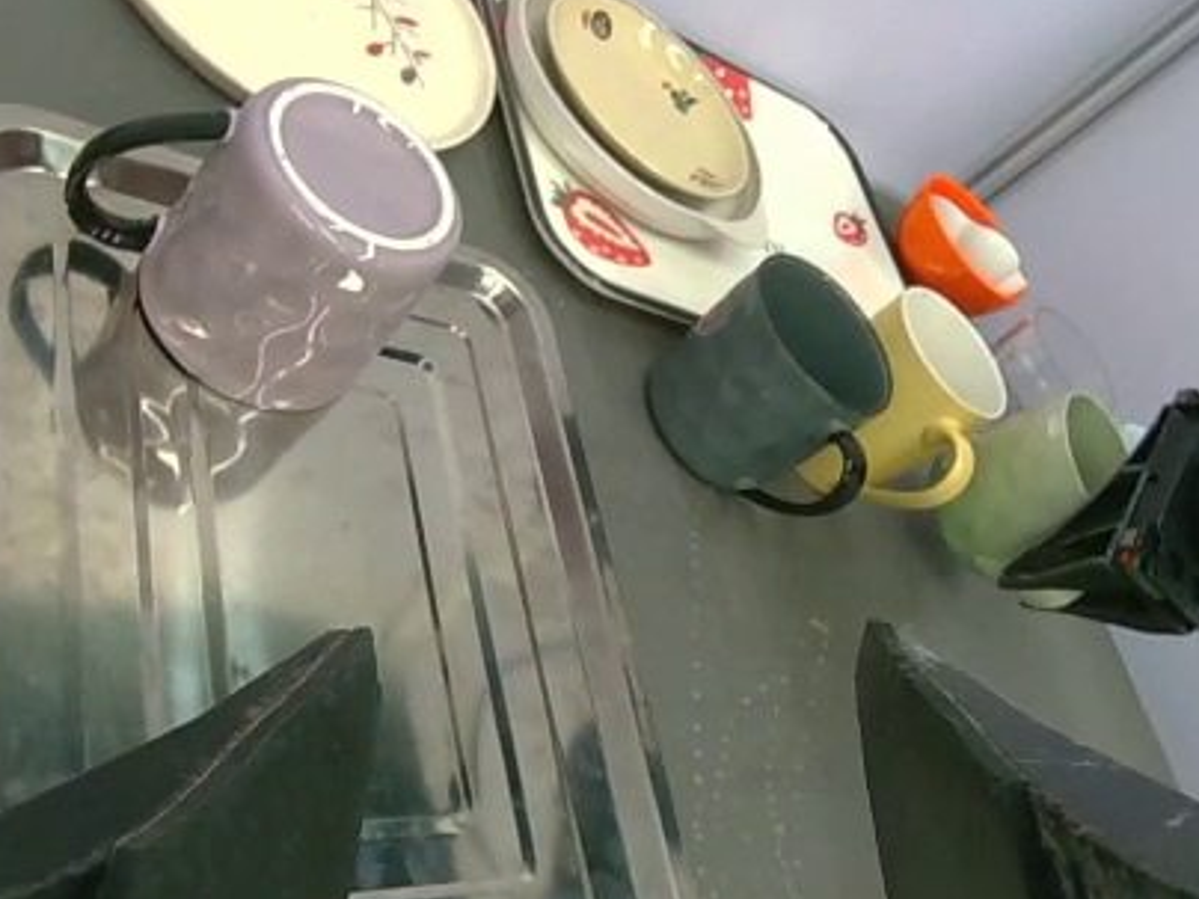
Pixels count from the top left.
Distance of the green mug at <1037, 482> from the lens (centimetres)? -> 57.3
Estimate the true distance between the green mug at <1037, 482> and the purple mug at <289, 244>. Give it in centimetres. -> 38.3
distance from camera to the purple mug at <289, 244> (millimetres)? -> 362
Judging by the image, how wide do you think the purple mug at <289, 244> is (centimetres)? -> 11.3
